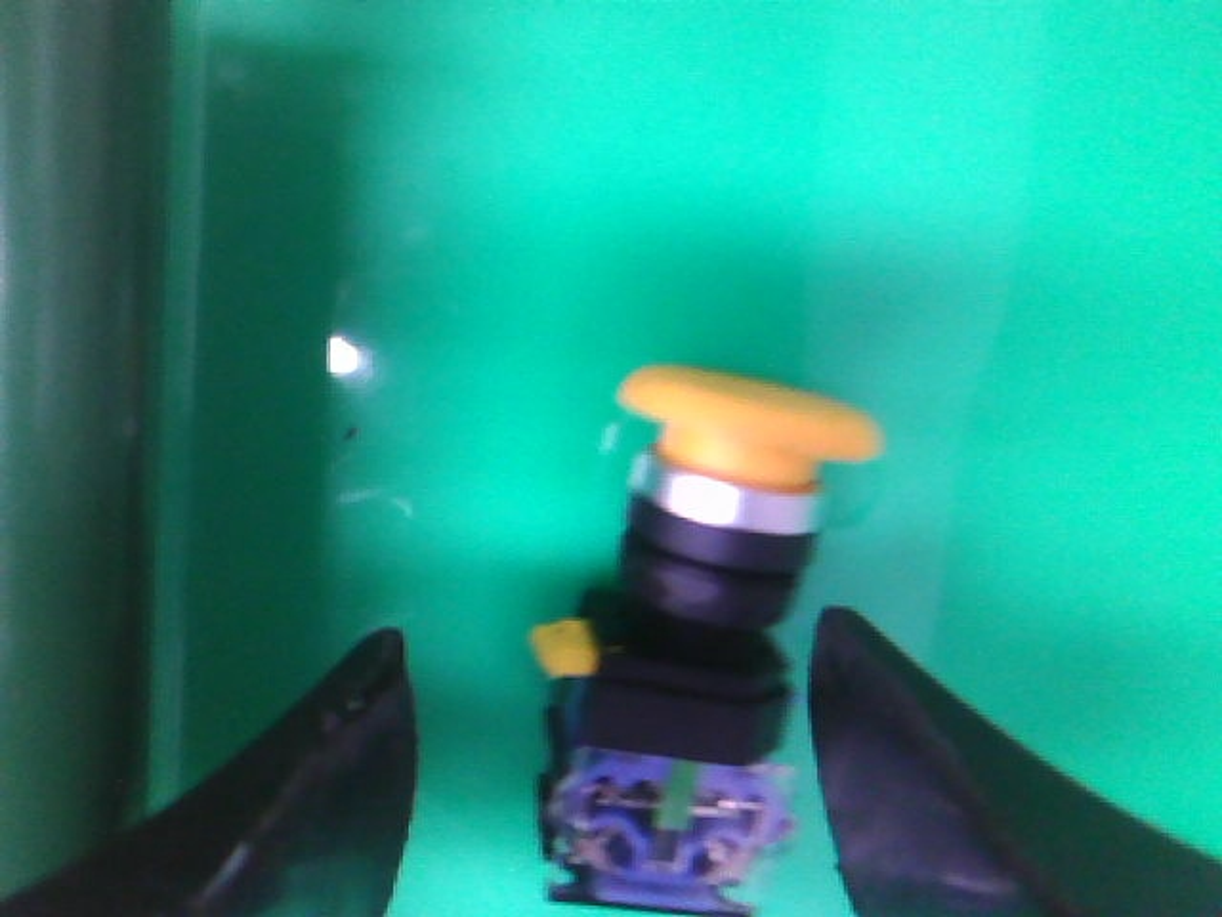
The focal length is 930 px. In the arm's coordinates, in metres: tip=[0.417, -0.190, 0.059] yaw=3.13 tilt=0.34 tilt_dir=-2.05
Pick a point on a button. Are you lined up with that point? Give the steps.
Button: pixel (703, 631)
Going straight down, the gripper lands at: (623, 692)
Error right in the picture ≈ 0.011 m
Error up in the picture ≈ 0.006 m
Picture right, in the arm's axes = (cos(yaw), sin(yaw)) = (cos(3.13), sin(3.13)) = (-1.000, 0.012)
Picture up, in the arm's axes = (-sin(yaw), cos(yaw)) = (-0.012, -1.000)
Move = error right × picture right + error up × picture up = 0.011 × (-1.000, 0.012) + 0.006 × (-0.012, -1.000) = (-0.011, -0.006) m
New position = tip + move = (0.417, -0.190) + (-0.011, -0.006) = (0.406, -0.196) m
Distance to move = √((-0.011)² + (-0.006)²) = 0.013 m
Lined up (within 0.02 m)? 0.013 < 0.02, so yes
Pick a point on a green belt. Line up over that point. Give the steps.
Green belt: pixel (575, 230)
Going straight down, the gripper lands at: (623, 692)
Error right in the picture ≈ -0.002 m
Error up in the picture ≈ 0.060 m
Picture right, in the arm's axes = (cos(yaw), sin(yaw)) = (cos(3.13), sin(3.13)) = (-1.000, 0.012)
Picture up, in the arm's axes = (-sin(yaw), cos(yaw)) = (-0.012, -1.000)
Move = error right × picture right + error up × picture up = -0.002 × (-1.000, 0.012) + 0.060 × (-0.012, -1.000) = (0.001, -0.060) m
New position = tip + move = (0.417, -0.190) + (0.001, -0.060) = (0.418, -0.250) m
Distance to move = √(0.001² + (-0.060)²) = 0.060 m
Lined up before moving (within 0.02 m)? 0.060 ≥ 0.02, so no
